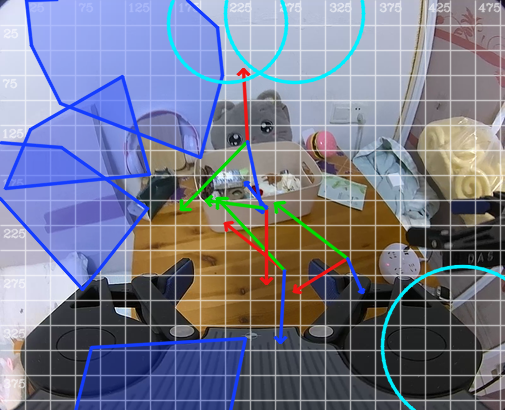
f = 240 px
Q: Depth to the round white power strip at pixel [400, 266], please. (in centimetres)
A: Depth: 45.4cm.
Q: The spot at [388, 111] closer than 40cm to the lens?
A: No.
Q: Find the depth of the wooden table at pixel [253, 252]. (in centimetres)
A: The wooden table at pixel [253, 252] sits about 53.2cm away.
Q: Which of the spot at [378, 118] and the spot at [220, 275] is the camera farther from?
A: Farther: the spot at [378, 118]
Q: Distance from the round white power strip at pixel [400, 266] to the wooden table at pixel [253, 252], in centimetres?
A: approx 35.0cm
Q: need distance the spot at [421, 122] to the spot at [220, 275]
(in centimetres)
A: Best guess: 98.3cm.
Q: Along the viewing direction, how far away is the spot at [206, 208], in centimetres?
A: Roughly 49.5cm from the viewpoint.
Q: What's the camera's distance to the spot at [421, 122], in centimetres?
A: It's roughly 77.1cm from the lens.
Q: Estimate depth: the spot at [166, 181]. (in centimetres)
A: Depth: 63.2cm.
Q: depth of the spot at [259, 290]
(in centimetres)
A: I'd say 46.4cm.
